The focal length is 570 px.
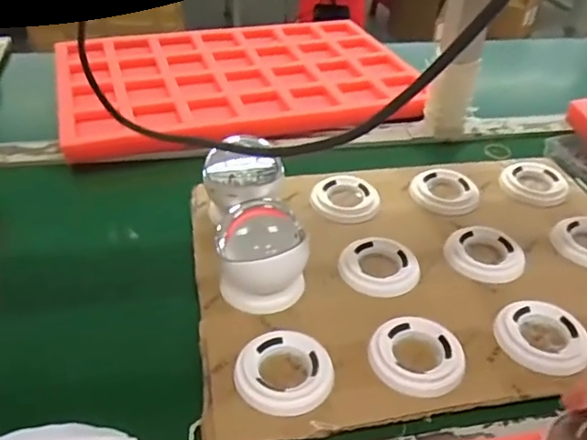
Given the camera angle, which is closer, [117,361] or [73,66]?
[117,361]

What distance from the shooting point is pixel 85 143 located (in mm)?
658

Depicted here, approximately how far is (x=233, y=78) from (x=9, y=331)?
471mm

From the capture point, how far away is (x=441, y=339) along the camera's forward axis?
0.444m

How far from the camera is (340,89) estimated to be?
784 mm

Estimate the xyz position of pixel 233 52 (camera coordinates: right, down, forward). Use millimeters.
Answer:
(-92, -260, 880)

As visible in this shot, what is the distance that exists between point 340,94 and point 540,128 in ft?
0.905

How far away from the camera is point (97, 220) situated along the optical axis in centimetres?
57.3

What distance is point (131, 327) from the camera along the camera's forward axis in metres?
0.546

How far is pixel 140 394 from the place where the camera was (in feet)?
1.749

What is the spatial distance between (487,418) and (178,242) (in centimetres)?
33.7

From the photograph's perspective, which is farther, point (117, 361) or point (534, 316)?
point (117, 361)

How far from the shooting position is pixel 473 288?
0.502 m

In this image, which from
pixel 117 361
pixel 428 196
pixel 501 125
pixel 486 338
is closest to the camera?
pixel 486 338

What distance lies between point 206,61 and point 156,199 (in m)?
0.325

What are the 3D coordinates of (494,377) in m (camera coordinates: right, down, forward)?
(0.151, 0.119, 0.427)

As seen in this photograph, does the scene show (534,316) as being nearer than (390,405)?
No

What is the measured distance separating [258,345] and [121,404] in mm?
174

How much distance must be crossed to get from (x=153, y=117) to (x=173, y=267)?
215 millimetres

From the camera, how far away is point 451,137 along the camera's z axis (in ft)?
2.426

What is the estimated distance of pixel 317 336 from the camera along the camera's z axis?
1.485ft

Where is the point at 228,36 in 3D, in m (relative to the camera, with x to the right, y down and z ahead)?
(-0.106, -0.300, 0.930)

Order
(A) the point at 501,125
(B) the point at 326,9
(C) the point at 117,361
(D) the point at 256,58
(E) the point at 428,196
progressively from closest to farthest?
(C) the point at 117,361 < (E) the point at 428,196 < (A) the point at 501,125 < (D) the point at 256,58 < (B) the point at 326,9
